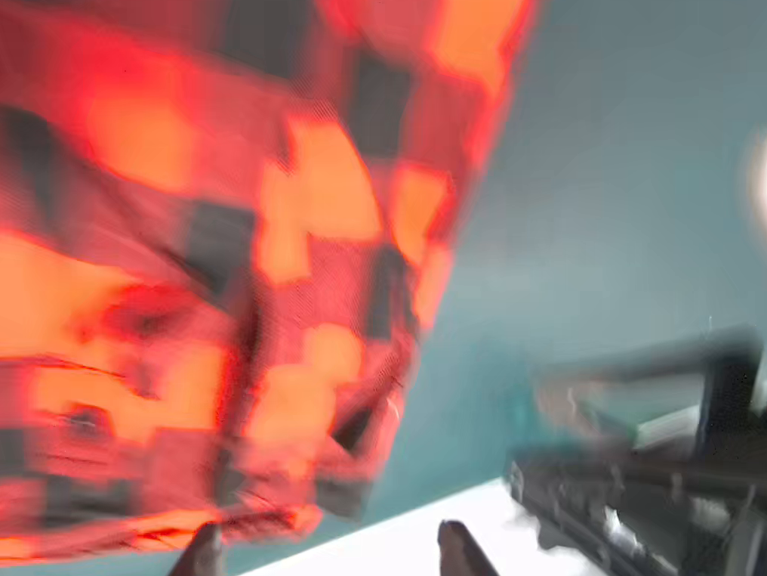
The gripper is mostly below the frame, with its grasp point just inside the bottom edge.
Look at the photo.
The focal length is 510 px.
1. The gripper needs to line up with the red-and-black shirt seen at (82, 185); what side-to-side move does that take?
7.5 cm left, more or less.
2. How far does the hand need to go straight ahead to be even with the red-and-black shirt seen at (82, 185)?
Roughly 9.1 cm.
